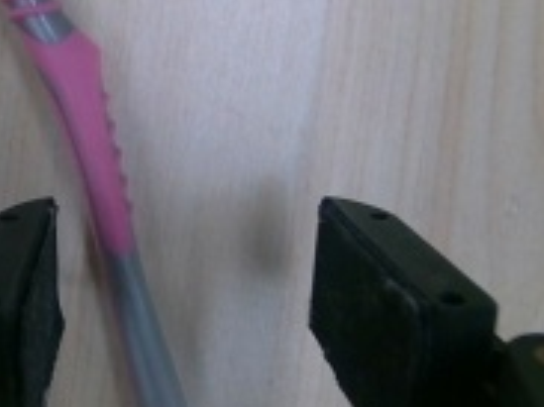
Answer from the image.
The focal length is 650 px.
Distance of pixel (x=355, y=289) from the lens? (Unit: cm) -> 8.7 centimetres.
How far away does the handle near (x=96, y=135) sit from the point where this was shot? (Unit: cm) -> 11.1 centimetres.
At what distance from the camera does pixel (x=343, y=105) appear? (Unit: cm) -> 12.8 centimetres.
